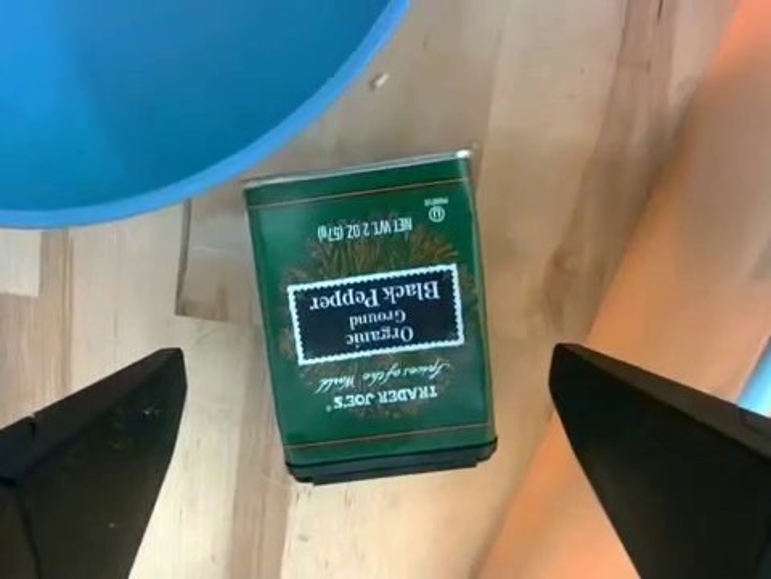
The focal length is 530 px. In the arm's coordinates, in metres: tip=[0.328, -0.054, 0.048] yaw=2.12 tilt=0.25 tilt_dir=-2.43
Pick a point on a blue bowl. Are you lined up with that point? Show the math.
Blue bowl: at (24, 113)
Spot straight below the gripper: (376, 343)
Error right in the picture ≈ -0.092 m
Error up in the picture ≈ 0.060 m
Picture right, in the arm's axes = (cos(yaw), sin(yaw)) = (cos(2.12), sin(2.12)) = (-0.522, 0.853)
Picture up, in the arm's axes = (-sin(yaw), cos(yaw)) = (-0.853, -0.522)
Move = error right · picture right + error up · picture up = -0.092 · (-0.522, 0.853) + 0.060 · (-0.853, -0.522) = (-0.003, -0.110) m
New position = tip + move = (0.328, -0.054) + (-0.003, -0.110) = (0.325, -0.164) m
Length of the move = √((-0.003)² + (-0.110)²) = 0.110 m
Lined up (within 0.02 m)? 0.110 ≥ 0.02, so no
